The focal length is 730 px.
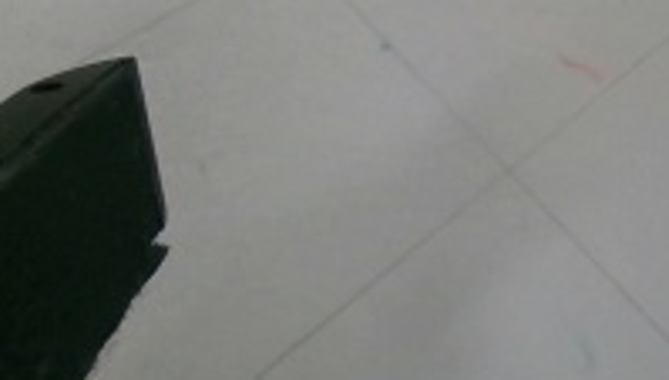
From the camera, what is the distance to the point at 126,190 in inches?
3.35

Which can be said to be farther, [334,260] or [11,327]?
[334,260]

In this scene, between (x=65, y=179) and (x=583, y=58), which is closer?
(x=65, y=179)

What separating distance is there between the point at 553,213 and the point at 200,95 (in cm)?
9.7

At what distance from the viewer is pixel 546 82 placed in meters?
0.203

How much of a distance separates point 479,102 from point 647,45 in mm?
59

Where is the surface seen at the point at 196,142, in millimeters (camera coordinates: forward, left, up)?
(193, 34, 12)

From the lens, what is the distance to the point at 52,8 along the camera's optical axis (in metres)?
0.207

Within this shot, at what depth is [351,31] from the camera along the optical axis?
0.681ft

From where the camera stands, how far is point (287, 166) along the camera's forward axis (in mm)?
191

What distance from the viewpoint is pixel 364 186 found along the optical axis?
0.189 m

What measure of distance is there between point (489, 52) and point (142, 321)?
0.377 ft

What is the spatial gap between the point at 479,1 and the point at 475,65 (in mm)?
23

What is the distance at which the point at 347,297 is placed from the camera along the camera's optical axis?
0.178m

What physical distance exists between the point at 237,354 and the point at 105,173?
0.099 meters

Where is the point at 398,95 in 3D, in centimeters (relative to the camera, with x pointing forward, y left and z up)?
(20.0, -1.8, 2.6)

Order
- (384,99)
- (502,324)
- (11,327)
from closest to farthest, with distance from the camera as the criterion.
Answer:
1. (11,327)
2. (502,324)
3. (384,99)

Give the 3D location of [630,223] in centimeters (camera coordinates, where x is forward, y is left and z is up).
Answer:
(18.7, -7.9, -0.9)

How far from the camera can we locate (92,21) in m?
0.206

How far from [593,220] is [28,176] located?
0.493ft

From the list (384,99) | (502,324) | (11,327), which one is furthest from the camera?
(384,99)

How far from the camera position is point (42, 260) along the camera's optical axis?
74mm
